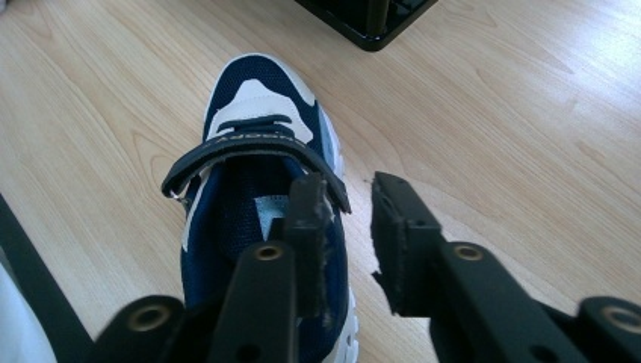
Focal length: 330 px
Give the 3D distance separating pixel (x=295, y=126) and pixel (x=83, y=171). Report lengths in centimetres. 17.6
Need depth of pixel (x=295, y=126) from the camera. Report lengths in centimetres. 18.8
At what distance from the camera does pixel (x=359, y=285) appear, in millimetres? 210
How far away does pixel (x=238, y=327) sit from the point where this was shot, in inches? 2.0
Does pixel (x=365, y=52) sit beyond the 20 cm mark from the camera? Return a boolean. True
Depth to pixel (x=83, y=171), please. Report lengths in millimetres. 246
